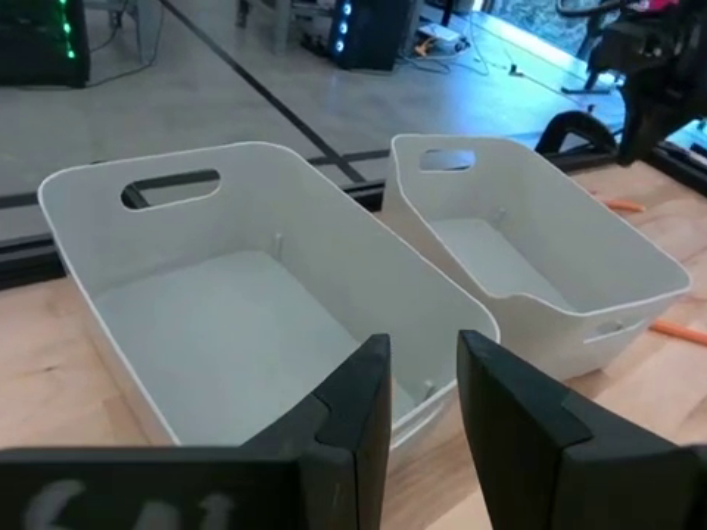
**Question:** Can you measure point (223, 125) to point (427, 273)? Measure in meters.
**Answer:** Approximately 2.223 m

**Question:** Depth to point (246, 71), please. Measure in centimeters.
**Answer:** Approximately 282.6 cm

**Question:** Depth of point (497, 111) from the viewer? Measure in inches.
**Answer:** Approximately 126.8 in

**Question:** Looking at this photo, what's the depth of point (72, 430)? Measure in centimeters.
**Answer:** Approximately 22.2 cm

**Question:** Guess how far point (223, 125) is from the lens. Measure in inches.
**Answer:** Approximately 89.2 in

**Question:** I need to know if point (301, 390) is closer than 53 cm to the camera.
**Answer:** Yes

